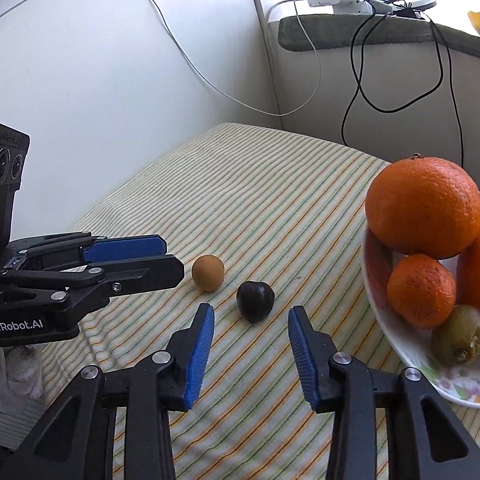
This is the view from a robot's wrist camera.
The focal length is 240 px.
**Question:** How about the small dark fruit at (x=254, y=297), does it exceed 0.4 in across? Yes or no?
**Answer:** Yes.

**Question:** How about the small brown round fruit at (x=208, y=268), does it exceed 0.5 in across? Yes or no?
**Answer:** Yes.

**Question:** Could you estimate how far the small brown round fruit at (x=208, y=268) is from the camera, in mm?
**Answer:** 169 mm.

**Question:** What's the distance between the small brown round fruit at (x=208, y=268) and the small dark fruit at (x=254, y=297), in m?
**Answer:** roughly 0.041 m

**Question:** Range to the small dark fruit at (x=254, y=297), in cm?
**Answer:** The small dark fruit at (x=254, y=297) sits about 14.9 cm away.

